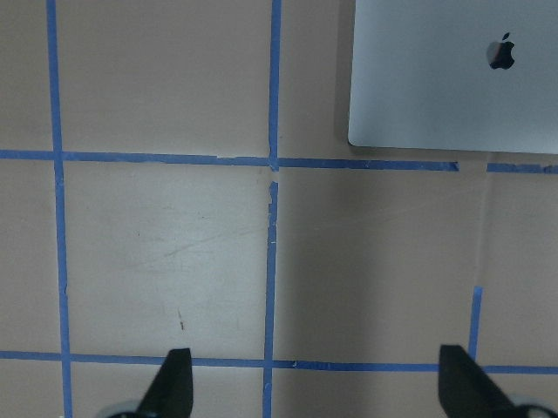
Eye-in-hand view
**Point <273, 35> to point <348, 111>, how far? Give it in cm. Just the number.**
11.4

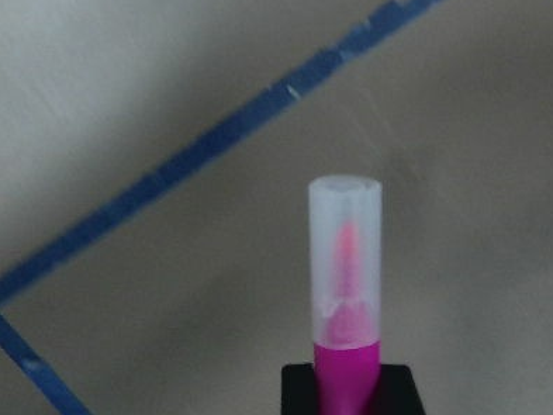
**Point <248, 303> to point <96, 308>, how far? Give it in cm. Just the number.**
5.9

